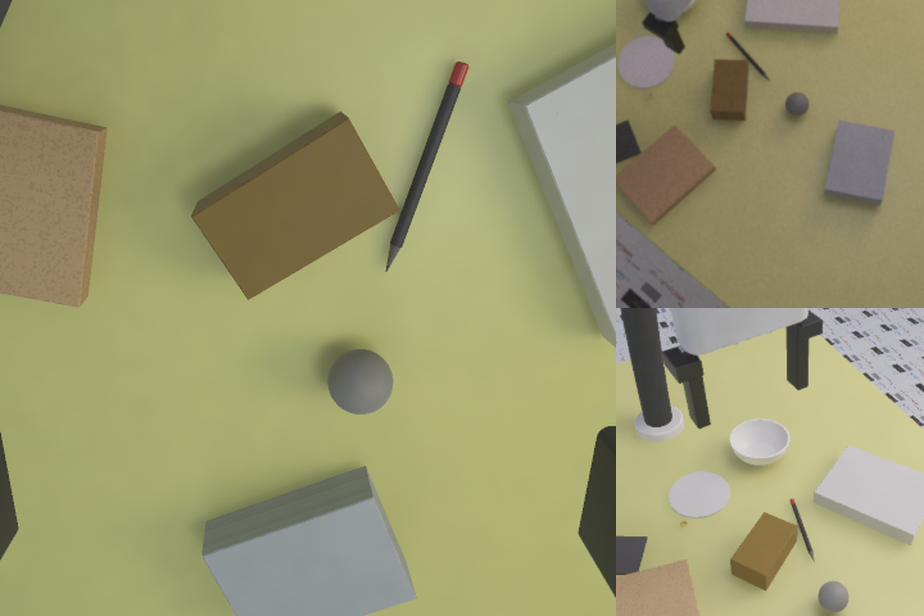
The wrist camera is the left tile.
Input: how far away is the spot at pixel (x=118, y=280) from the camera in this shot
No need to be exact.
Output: 0.39 meters
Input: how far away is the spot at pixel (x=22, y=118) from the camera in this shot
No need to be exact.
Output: 0.33 meters
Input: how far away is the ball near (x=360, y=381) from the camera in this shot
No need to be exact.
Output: 0.38 meters
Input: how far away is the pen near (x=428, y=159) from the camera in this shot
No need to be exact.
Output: 0.36 meters
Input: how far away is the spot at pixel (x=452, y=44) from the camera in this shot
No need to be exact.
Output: 0.35 meters
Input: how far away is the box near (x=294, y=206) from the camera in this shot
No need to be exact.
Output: 0.34 meters
